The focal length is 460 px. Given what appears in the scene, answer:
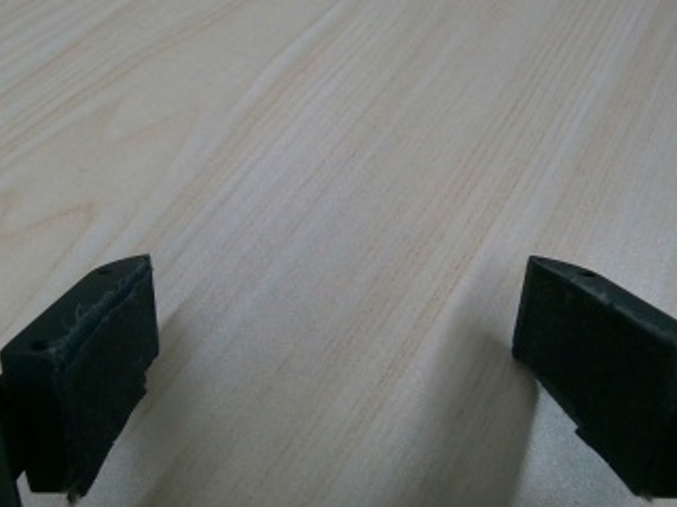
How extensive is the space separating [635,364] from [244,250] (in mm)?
82

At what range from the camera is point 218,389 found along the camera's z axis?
0.10 metres

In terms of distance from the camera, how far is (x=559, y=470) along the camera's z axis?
3.89 inches

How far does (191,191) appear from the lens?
4.79 inches

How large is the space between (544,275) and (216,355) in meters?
0.07

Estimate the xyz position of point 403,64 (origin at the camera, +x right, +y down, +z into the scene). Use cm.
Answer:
(2.0, -6.1, 15.0)

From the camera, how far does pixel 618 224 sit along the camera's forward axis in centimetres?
12.8

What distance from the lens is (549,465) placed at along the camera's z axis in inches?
3.90

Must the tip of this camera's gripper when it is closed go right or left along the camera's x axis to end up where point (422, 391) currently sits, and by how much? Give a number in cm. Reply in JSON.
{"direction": "right", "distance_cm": 1.9}

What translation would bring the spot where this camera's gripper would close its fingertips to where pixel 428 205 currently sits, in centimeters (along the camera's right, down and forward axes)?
(2.5, -2.0, 1.2)

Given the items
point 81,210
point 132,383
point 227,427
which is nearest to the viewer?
point 132,383

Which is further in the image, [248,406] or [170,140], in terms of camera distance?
[170,140]

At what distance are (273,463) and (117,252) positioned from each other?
0.208 ft

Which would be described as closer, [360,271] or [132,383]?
[132,383]

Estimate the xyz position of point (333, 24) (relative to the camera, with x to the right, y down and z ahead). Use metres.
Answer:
(-0.002, -0.079, 0.158)

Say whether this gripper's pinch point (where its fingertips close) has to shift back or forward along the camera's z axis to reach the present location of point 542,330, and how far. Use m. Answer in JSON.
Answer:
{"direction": "back", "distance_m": 0.027}

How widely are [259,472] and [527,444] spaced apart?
5.7 cm

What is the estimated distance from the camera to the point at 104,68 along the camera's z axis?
0.459ft

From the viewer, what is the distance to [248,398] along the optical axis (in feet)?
0.33

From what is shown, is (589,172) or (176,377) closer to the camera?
(176,377)

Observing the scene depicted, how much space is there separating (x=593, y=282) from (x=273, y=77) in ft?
0.35

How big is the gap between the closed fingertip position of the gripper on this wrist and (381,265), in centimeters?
1.3

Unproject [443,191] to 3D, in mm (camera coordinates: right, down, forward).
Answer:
(28, -17, 129)

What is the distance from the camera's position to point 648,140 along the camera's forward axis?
0.470 feet

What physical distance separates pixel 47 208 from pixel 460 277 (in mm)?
109

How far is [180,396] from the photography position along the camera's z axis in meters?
0.10

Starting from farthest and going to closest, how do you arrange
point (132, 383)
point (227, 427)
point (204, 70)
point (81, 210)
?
point (204, 70)
point (81, 210)
point (227, 427)
point (132, 383)
